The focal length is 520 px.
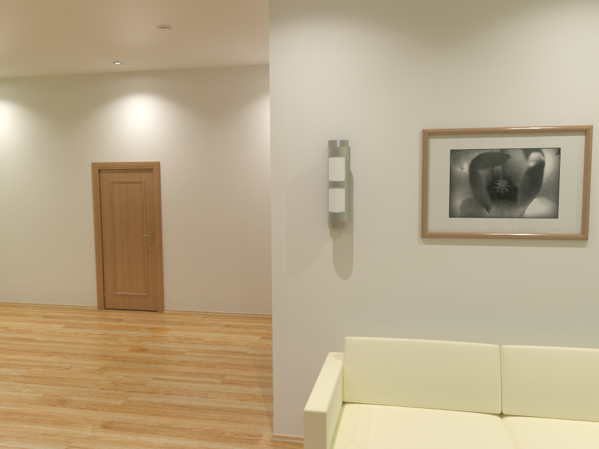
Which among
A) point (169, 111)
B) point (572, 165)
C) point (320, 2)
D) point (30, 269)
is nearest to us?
point (572, 165)

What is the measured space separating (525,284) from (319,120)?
1.69 meters

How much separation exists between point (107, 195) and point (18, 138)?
1.61 metres

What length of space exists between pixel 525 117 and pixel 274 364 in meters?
2.33

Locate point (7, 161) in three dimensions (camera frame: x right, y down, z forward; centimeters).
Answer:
(-428, -92, 761)

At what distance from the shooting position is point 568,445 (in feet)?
8.56

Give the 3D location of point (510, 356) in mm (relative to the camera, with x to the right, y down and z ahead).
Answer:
(1228, 768, 3021)

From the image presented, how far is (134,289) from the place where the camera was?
24.2 ft

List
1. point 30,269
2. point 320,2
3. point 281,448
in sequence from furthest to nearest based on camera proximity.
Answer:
point 30,269
point 281,448
point 320,2

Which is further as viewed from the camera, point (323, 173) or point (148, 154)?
point (148, 154)

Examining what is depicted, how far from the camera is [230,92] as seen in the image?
6850 millimetres

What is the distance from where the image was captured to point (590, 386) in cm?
289

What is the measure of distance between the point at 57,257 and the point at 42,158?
145 centimetres

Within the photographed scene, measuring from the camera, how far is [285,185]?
3.54 metres

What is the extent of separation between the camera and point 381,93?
3.36 meters

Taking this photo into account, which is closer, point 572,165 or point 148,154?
point 572,165

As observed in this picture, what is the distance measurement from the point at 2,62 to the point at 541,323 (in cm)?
672

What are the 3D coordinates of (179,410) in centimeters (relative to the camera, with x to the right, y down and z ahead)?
(-98, 151, 422)

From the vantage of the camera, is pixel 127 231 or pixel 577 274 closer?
pixel 577 274

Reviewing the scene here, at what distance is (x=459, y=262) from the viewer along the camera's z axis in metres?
3.36

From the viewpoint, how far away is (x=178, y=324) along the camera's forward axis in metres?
6.71

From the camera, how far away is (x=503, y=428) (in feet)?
9.34

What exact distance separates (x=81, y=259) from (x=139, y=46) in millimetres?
3331
